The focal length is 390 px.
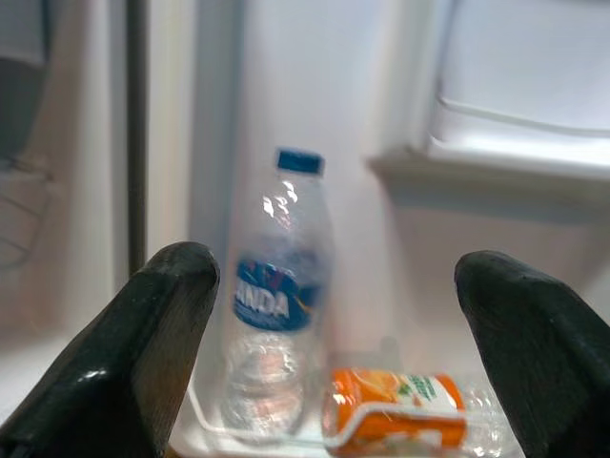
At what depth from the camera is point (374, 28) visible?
0.256m

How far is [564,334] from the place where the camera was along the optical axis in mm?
62

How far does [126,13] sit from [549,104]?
1.050ft

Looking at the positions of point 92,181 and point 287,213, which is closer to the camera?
point 287,213

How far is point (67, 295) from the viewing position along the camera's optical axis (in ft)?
1.339

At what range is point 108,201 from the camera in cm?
32.5

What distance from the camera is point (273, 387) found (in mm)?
278

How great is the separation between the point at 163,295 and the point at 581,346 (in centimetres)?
7.0

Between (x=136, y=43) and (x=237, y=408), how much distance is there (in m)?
0.283

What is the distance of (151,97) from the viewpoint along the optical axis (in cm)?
26.3

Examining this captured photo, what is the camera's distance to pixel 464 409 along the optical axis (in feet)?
0.970

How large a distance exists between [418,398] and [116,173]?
0.295 meters

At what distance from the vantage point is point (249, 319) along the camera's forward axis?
254mm

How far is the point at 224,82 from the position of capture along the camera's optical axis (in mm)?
254

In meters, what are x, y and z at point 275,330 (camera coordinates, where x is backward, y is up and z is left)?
(-0.248, -0.063, 0.020)

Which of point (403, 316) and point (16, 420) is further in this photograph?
point (403, 316)

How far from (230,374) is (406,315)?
0.146 m

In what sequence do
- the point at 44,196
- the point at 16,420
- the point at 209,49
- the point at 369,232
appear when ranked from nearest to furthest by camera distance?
the point at 16,420 < the point at 209,49 < the point at 369,232 < the point at 44,196

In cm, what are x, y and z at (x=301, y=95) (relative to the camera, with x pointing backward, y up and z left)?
(-27.6, 9.8, 0.4)

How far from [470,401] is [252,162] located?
0.840 ft

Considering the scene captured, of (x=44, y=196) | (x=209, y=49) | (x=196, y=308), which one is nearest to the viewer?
(x=196, y=308)

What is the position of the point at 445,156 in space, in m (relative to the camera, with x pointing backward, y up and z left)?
(-0.230, 0.046, -0.083)
